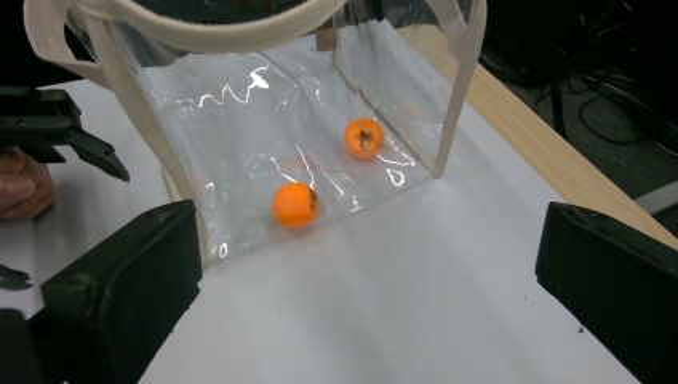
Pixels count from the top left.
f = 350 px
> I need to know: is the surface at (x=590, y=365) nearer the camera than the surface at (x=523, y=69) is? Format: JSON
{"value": true}
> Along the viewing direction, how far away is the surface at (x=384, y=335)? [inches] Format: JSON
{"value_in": 10.3}
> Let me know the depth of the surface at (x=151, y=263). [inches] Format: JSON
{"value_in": 2.6}
